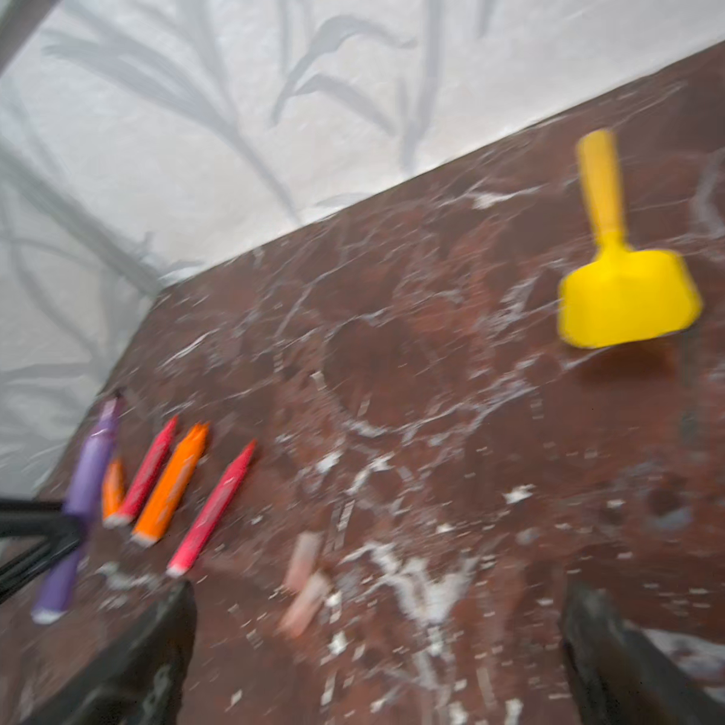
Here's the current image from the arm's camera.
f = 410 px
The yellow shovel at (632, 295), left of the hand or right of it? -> right
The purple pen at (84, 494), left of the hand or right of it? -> left
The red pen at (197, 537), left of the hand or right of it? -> left
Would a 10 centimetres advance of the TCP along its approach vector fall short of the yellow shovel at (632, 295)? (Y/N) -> Y
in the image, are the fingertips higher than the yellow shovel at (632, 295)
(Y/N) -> N
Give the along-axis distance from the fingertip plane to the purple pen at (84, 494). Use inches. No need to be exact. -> 4 inches
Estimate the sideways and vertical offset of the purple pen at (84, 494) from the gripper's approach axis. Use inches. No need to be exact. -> 6 inches left, 3 inches down
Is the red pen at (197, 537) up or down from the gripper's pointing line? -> down
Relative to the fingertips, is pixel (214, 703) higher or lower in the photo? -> lower
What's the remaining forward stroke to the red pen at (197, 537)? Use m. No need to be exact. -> 0.20 metres
